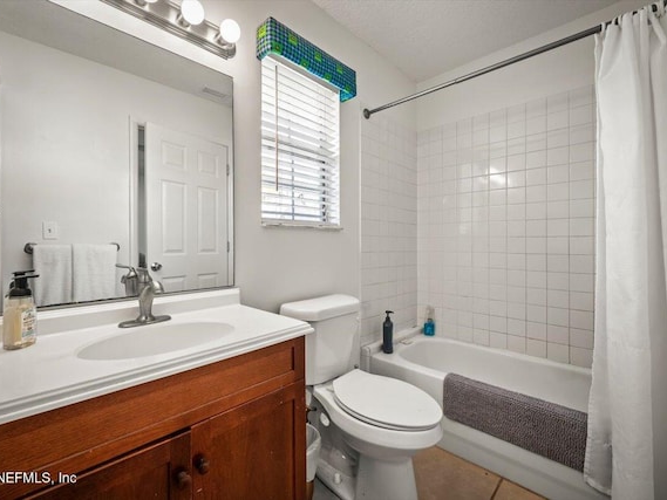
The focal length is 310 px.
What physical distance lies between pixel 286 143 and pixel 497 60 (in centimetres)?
172

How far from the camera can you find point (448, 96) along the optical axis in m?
2.40

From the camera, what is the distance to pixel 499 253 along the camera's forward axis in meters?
2.19

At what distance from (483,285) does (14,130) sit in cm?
253

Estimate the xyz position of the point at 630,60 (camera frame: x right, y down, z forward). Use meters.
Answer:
(1.17, -0.75, 1.26)

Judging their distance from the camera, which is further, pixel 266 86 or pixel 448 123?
pixel 448 123

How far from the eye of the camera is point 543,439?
144 cm

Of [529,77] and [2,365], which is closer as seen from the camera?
[2,365]

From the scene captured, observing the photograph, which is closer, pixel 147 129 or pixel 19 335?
pixel 19 335

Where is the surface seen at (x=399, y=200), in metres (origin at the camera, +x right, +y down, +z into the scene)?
(0.50, -0.38, 2.36)

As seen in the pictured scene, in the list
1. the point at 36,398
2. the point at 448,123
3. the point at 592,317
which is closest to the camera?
the point at 36,398

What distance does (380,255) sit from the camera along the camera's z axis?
217 centimetres

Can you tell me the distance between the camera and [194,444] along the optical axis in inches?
29.2

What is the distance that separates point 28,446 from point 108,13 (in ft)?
4.33

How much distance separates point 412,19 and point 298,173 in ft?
3.86

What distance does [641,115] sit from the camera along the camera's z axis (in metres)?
1.22

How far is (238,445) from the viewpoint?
837 millimetres

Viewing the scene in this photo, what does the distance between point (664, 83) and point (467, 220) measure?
1.22 m

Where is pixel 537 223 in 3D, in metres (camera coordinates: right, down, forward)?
(1.33, -0.18, 2.05)

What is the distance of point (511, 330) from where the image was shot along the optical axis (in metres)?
2.14

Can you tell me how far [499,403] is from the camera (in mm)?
1546

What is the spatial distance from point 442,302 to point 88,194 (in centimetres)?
230

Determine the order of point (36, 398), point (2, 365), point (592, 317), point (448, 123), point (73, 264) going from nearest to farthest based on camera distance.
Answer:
point (36, 398) → point (2, 365) → point (73, 264) → point (592, 317) → point (448, 123)
